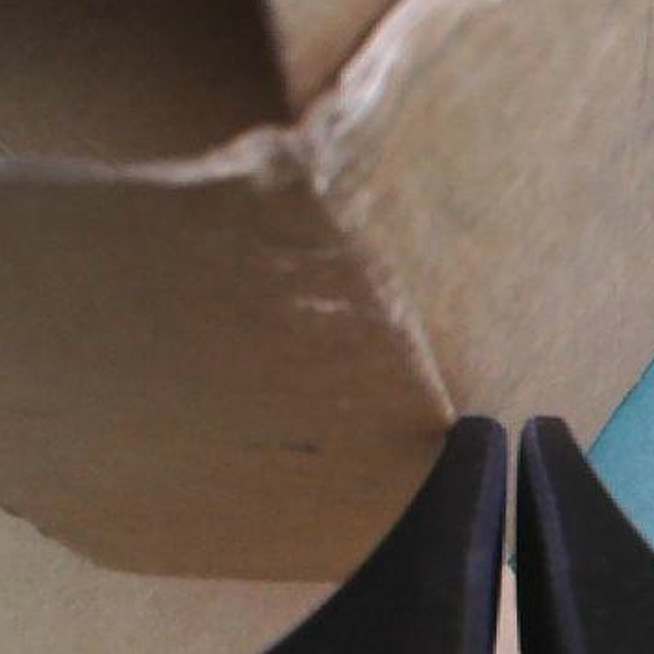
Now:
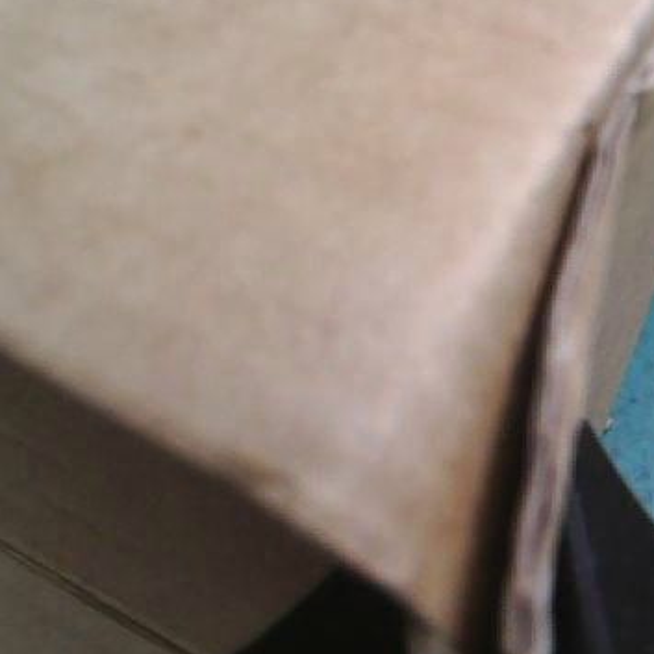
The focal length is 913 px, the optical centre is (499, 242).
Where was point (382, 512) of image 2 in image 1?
moved
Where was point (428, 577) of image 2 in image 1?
moved
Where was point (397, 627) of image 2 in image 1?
on the gripper
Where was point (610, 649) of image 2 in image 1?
on the gripper
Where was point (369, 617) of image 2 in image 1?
on the gripper
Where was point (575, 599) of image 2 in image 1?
on the gripper
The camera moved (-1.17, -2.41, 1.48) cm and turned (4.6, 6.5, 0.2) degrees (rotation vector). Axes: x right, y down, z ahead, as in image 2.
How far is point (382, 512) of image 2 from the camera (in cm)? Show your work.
In image 1: it moved, so can't triangulate
Depth ≈ 8.2 cm
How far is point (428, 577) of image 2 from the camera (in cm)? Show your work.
In image 1: it moved, so can't triangulate
Depth ≈ 8.0 cm
